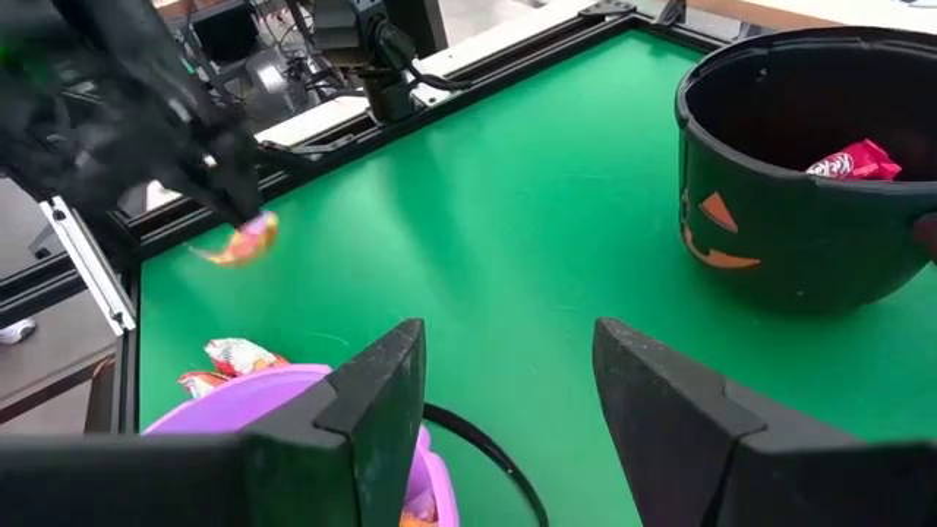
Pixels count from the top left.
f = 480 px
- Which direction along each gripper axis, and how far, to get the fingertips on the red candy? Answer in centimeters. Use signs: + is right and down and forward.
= (+27.0, -0.2, +24.6)
